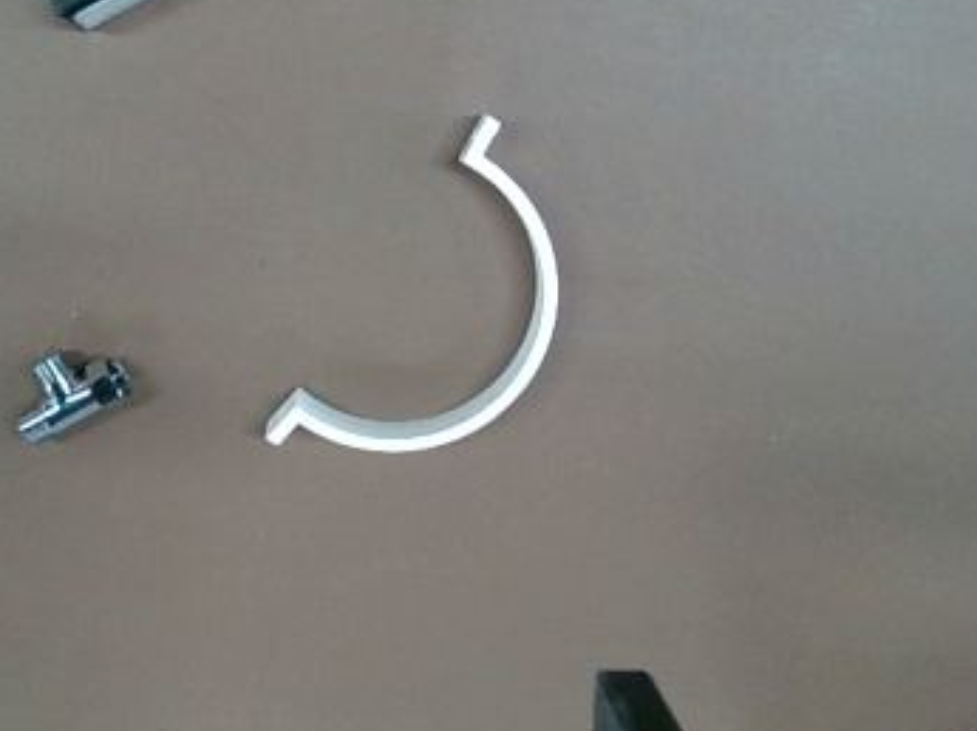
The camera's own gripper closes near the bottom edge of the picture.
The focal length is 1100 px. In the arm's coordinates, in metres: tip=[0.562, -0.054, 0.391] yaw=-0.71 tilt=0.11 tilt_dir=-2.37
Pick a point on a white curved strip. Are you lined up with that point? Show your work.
White curved strip: pixel (389, 437)
Where the gripper would land: (332, 259)
Gap right in the picture ≈ 0.027 m
Gap up in the picture ≈ -0.089 m
Picture right, in the arm's axes = (cos(yaw), sin(yaw)) = (cos(-0.71), sin(-0.71)) = (0.758, -0.652)
Picture up, in the arm's axes = (-sin(yaw), cos(yaw)) = (0.652, 0.758)
Move = gap right * picture right + gap up * picture up = 0.027 * (0.758, -0.652) + (-0.089) * (0.652, 0.758) = (-0.038, -0.085) m
Target = tip + move = (0.562, -0.054) + (-0.038, -0.085) = (0.524, -0.139) m
Length of the move = sqrt((-0.038)^2 + (-0.085)^2) = 0.093 m
Lined up (within 0.02 m)? 0.093 >= 0.02, so no
